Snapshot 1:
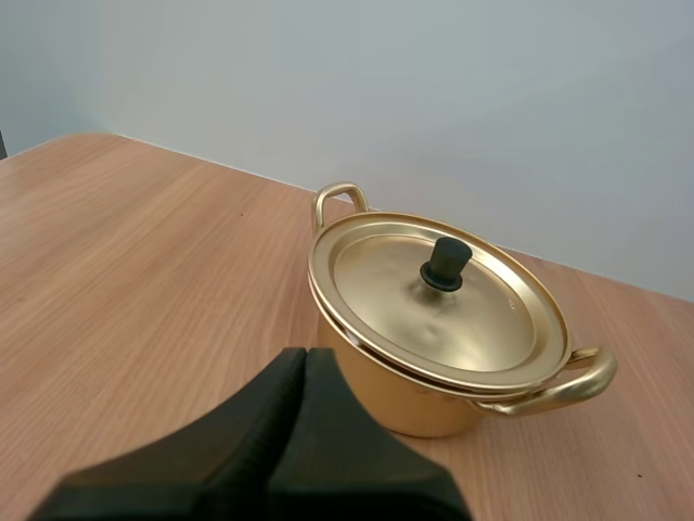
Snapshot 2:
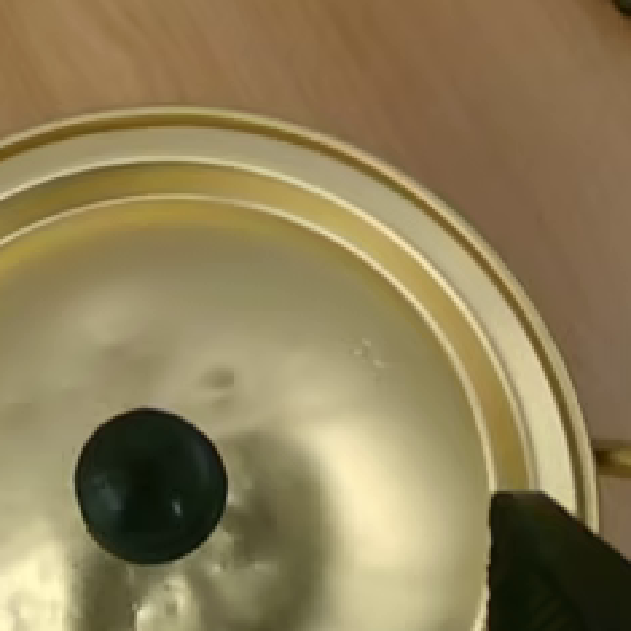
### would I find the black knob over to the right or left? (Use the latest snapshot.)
Left.

